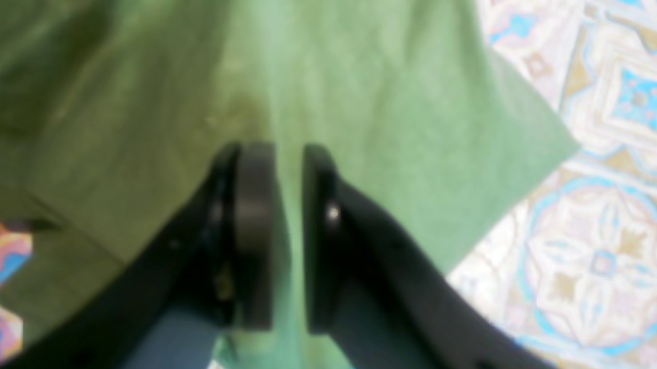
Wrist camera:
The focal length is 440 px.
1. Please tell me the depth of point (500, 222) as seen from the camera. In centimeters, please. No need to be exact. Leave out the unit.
22
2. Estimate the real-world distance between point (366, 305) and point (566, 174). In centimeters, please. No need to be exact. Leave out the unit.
19
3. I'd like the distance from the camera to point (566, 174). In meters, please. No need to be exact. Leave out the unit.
0.23
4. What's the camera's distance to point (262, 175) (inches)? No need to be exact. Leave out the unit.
4
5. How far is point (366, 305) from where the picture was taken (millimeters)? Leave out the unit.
83
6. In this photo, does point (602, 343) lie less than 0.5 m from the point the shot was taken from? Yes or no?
Yes
